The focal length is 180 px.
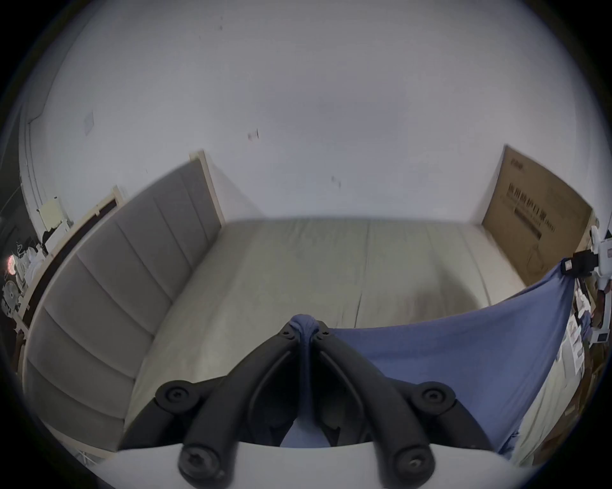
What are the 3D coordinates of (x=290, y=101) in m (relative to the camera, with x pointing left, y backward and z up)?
(0.059, -0.535, 0.536)

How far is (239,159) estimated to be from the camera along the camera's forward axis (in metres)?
0.698

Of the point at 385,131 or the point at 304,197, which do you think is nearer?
the point at 385,131

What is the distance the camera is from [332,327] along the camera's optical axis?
1.393ft

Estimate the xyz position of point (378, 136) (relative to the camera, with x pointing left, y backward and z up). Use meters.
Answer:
(-0.283, -0.589, 0.425)

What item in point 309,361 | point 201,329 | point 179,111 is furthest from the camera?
point 179,111

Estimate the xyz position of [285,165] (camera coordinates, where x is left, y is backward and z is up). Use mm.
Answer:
(88, -707, 336)

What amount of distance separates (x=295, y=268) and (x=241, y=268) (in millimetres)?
195

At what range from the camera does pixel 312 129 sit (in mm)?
603

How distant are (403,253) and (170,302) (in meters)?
0.854

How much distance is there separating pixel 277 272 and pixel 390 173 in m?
0.610

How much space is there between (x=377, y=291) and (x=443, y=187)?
0.626 m

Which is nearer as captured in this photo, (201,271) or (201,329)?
(201,329)

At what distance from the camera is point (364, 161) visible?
0.664 m

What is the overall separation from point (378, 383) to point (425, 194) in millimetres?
893

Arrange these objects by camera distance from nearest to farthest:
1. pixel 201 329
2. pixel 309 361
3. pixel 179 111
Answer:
pixel 309 361 < pixel 201 329 < pixel 179 111

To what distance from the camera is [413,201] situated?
0.738 m

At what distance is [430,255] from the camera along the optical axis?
1.907 ft

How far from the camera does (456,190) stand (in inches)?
26.02

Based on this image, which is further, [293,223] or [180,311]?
[293,223]

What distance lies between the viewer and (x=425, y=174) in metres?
0.651

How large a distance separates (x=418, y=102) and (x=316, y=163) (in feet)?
1.646

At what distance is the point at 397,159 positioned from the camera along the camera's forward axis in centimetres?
63.4
